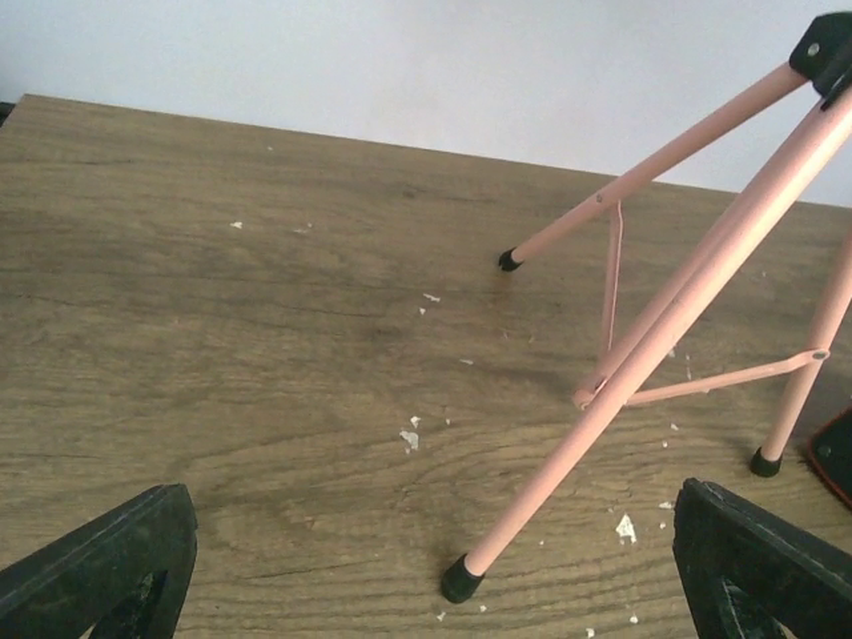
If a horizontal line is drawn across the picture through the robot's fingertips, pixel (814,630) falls below it.
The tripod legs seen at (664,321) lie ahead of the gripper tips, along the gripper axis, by 0.140m.
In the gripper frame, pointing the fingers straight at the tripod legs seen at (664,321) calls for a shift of 0.104m right and 0.025m down.
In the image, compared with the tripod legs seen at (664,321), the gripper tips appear lower.
